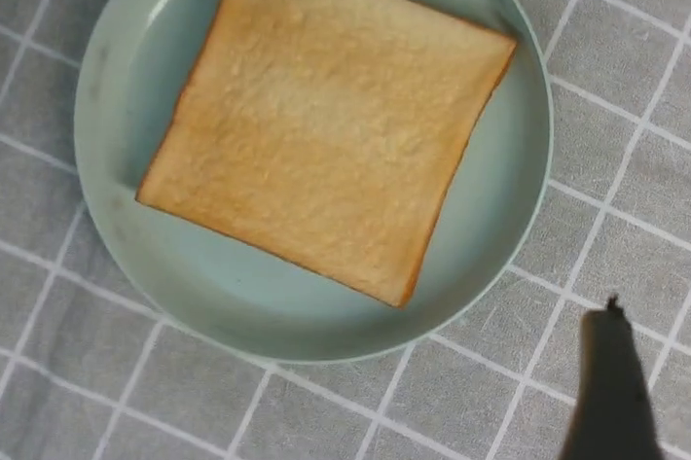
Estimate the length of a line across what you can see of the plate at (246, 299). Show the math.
Physical span ≈ 18.9 cm
Edge pixels: (75, 124), (551, 124)
Span in the image = 551 − 75 = 476 px
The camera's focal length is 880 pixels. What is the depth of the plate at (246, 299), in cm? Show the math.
Distance from the camera = focal length × physical span ÷ span in the image = 880 × 18.9 ÷ 476 = 34.9 cm
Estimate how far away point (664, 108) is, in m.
0.37
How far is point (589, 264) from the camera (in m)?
0.36
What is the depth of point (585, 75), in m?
0.37
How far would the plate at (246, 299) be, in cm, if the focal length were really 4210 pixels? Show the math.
Distance from the camera = focal length × physical span ÷ span in the image = 4210 × 18.9 ÷ 476 = 167.2 cm
